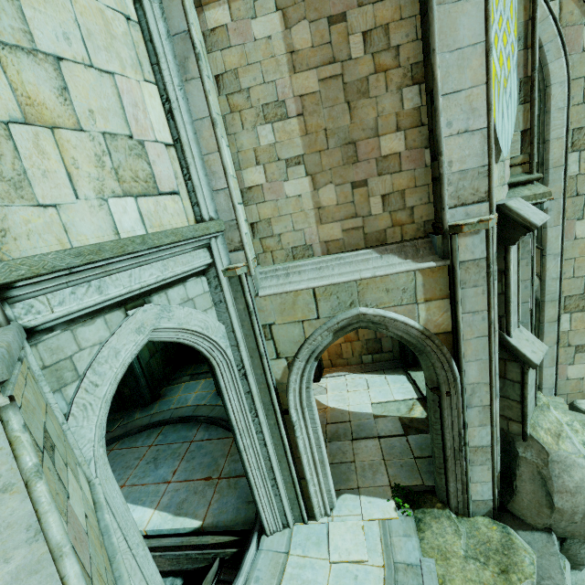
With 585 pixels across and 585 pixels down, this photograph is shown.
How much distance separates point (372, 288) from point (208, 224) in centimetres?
305

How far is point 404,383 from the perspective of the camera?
36.3ft

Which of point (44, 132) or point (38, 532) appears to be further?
point (44, 132)

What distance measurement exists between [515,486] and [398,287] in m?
5.08

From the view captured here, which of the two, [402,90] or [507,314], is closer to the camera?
[402,90]

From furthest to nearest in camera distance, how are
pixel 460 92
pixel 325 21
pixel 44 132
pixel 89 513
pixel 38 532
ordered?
1. pixel 325 21
2. pixel 460 92
3. pixel 44 132
4. pixel 89 513
5. pixel 38 532

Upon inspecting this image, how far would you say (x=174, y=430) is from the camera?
1133cm

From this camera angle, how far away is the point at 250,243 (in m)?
5.65

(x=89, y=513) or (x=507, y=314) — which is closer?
(x=89, y=513)

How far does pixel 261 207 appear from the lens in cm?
557

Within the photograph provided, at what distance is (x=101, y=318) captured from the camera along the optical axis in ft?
12.2

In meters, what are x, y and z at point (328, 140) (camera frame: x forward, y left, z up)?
(5.13, -0.63, 2.67)

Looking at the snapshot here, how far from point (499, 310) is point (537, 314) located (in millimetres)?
6931

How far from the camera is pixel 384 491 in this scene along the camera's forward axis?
7.24m

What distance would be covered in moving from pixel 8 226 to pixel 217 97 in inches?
150

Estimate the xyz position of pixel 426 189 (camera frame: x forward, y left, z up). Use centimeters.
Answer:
(522, -239, 183)

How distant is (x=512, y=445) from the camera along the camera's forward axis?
6262mm

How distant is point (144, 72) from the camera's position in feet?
14.1

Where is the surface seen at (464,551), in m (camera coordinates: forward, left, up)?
(5.85, -3.45, -5.18)

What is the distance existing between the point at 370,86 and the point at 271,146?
190 cm

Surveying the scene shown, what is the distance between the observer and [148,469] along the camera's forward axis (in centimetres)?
966

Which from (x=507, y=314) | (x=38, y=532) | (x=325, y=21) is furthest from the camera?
(x=507, y=314)

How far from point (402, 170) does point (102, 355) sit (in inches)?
214
